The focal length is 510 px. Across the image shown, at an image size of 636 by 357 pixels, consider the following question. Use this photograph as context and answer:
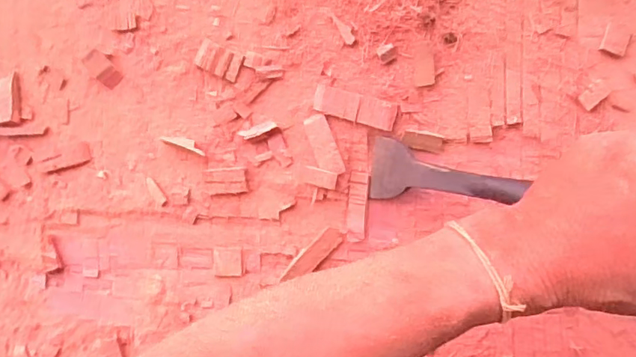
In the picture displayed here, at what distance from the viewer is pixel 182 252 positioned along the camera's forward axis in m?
0.470

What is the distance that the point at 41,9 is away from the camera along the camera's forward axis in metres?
0.485

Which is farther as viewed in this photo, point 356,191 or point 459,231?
point 356,191

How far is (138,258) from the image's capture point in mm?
478

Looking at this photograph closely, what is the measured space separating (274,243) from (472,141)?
190mm

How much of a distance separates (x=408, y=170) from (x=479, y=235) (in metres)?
0.150

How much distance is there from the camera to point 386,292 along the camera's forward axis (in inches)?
9.26

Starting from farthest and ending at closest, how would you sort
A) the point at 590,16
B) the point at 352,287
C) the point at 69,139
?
the point at 69,139 > the point at 590,16 > the point at 352,287

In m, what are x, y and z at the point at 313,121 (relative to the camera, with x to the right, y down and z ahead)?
(-0.003, -0.048, 0.440)

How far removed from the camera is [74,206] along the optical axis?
0.481m

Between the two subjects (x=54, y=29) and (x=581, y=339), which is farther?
(x=54, y=29)

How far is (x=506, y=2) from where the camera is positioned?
0.418m

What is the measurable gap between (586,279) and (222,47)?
0.337m

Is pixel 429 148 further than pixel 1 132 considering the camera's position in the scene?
No

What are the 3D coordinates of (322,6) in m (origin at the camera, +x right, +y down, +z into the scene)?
(0.004, -0.147, 0.441)

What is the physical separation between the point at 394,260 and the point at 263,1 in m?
0.293

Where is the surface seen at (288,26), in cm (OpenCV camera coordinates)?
(-2.5, -13.0, 44.4)

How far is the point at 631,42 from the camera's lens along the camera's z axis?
1.314ft

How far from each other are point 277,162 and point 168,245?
0.427ft

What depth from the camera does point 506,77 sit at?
1.370 ft

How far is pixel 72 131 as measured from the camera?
48.3 centimetres

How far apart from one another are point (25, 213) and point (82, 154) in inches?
3.20

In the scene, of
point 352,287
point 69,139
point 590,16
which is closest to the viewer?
point 352,287
